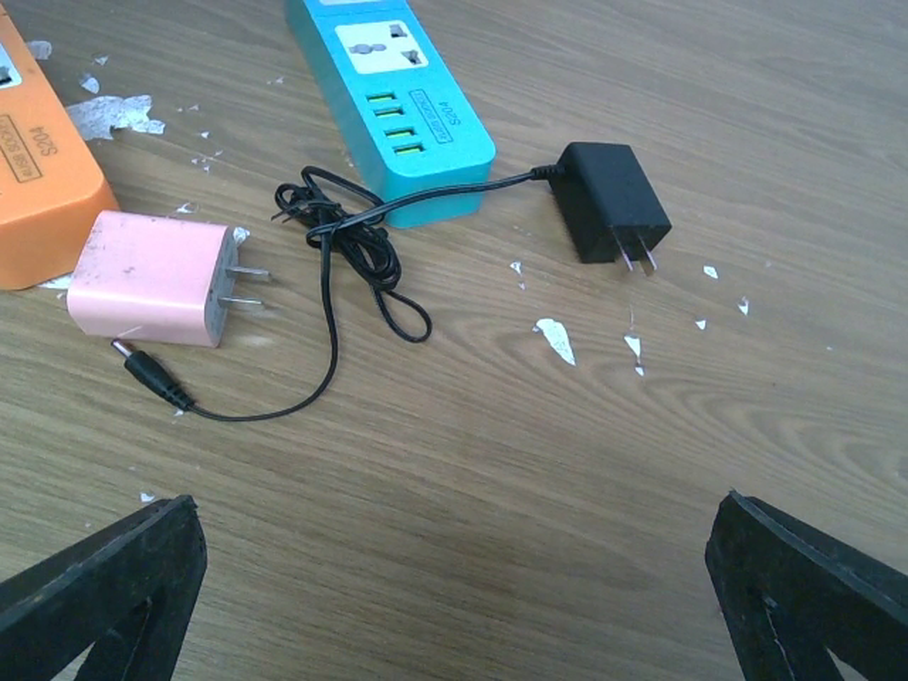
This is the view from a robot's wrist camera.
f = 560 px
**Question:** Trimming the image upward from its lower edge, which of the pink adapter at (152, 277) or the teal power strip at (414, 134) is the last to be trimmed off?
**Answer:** The teal power strip

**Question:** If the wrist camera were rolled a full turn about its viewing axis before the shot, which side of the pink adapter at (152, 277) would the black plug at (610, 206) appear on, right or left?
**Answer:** Right

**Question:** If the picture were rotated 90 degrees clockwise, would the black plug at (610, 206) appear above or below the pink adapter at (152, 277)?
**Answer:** Below

